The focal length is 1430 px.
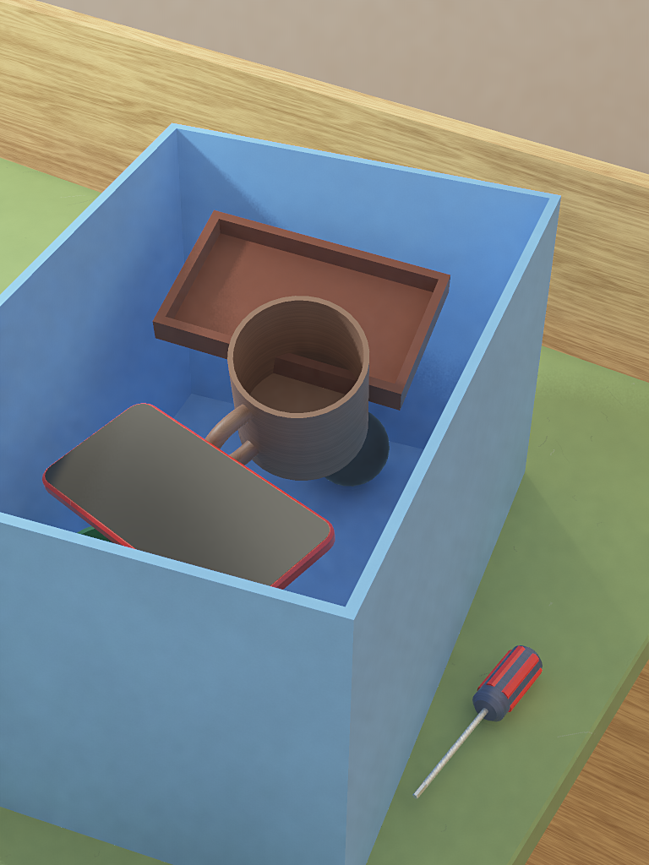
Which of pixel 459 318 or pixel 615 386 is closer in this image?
pixel 459 318

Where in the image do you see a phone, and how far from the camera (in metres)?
[187, 501], 0.734 metres

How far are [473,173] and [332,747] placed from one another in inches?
24.05

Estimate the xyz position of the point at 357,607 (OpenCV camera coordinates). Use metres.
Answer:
(0.014, 0.073, 0.597)

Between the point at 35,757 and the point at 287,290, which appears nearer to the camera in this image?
the point at 35,757

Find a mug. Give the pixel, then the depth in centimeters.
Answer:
(296,433), 77.6 centimeters

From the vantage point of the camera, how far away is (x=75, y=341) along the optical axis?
2.839ft

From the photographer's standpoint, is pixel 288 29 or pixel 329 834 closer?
pixel 329 834

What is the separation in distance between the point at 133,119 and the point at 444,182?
50.4 centimetres

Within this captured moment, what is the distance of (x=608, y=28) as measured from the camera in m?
3.02

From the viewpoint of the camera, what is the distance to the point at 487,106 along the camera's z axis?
3102 millimetres

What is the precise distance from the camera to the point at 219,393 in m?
1.06

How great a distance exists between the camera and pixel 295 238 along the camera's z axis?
893mm

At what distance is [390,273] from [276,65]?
2.22 m

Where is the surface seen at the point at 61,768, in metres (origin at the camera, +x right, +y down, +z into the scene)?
(-0.135, 0.173, 0.737)

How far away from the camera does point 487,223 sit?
894 millimetres

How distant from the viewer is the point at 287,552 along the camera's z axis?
69.9 centimetres

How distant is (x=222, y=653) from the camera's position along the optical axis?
2.084 feet

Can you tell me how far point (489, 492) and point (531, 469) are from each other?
0.483 feet
